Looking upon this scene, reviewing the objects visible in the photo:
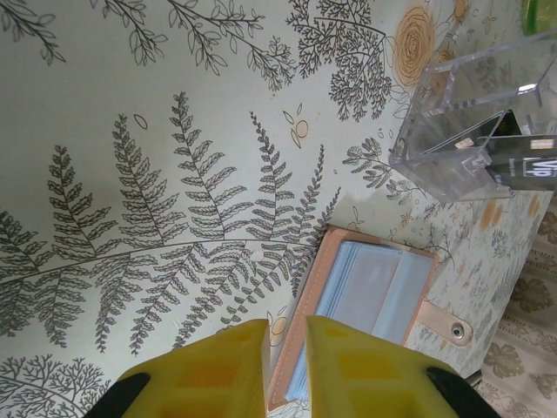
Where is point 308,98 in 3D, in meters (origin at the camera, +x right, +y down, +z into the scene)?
(0.011, -0.047, 0.143)

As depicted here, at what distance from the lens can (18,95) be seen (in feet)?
0.26

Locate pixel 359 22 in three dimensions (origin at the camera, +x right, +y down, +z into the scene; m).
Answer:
(0.034, -0.083, 0.149)

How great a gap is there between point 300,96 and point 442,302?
305mm

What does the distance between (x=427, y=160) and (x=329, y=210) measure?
0.07 metres

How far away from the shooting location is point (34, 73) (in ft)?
0.27

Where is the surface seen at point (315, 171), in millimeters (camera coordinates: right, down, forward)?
(16, -18, 159)

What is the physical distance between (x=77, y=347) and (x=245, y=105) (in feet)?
0.32

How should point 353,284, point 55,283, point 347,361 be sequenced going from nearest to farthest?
point 347,361 → point 55,283 → point 353,284

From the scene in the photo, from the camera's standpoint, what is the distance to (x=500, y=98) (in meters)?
0.17

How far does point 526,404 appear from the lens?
634 millimetres

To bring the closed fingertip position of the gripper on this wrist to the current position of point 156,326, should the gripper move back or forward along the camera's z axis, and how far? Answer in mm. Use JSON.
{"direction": "forward", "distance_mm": 32}

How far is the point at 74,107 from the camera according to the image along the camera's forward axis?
8.8 centimetres

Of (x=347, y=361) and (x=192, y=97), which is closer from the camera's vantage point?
(x=347, y=361)

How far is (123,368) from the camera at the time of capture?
12.1 cm

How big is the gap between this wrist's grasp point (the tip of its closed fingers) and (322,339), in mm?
20

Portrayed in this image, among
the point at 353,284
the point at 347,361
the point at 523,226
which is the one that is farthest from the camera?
the point at 523,226

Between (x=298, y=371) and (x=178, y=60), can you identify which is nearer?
(x=178, y=60)

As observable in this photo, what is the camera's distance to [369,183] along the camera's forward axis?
0.633ft

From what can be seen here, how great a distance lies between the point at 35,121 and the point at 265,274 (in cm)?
10.5

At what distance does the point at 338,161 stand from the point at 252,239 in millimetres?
60

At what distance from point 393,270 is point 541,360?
630 millimetres

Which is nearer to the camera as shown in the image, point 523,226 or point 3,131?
point 3,131

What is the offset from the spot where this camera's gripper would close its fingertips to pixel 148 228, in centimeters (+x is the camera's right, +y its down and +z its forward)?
(-4.6, -2.8, 1.8)

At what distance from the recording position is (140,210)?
10.8 cm

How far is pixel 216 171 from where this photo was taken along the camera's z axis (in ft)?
0.40

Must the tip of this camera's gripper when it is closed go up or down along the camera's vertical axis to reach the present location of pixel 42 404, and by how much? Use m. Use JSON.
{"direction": "down", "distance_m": 0.027}
